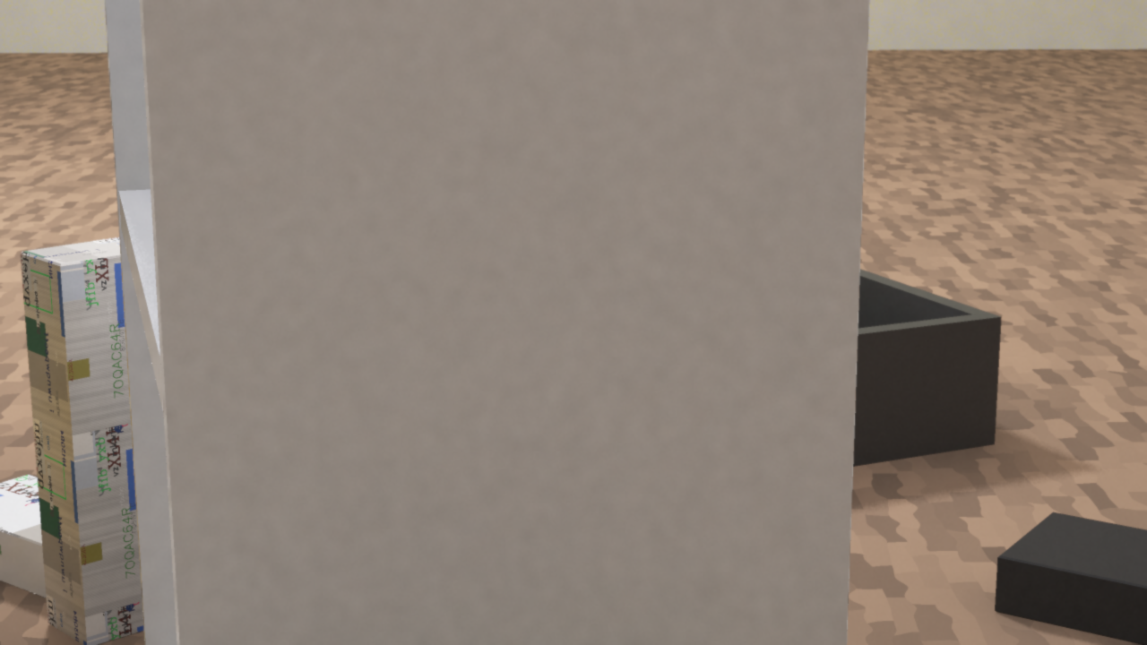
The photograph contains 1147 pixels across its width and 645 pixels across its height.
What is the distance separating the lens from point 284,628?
44.5 cm

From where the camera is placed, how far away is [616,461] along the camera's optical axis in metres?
0.459

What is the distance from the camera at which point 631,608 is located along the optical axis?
0.470 meters

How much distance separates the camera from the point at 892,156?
211.7 cm

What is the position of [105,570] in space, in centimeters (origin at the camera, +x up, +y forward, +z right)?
(-10.4, 76.9, -19.7)

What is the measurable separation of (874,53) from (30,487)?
2647 mm

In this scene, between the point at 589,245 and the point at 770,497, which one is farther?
the point at 770,497

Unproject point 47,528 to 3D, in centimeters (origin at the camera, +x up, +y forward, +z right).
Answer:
(-8.8, 78.1, -22.5)

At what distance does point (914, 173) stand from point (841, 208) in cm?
157.1

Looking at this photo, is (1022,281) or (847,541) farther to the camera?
(1022,281)

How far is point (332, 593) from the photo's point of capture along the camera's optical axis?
44.7 centimetres

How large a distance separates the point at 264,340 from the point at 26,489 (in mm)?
508

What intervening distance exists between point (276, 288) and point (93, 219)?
4.497 feet

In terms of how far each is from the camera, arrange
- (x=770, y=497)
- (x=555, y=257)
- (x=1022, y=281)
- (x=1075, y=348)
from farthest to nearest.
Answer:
(x=1022, y=281), (x=1075, y=348), (x=770, y=497), (x=555, y=257)

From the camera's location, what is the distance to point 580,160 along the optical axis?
1.439 ft

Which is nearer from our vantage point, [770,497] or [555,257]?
[555,257]

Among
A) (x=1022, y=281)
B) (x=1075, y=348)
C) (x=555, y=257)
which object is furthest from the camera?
(x=1022, y=281)

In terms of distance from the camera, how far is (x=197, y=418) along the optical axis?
0.428m

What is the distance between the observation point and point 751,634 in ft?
1.579

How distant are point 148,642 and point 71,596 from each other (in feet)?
0.206

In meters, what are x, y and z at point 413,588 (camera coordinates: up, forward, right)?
(-0.066, 0.452, -0.040)

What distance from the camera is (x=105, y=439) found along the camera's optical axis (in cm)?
75.9
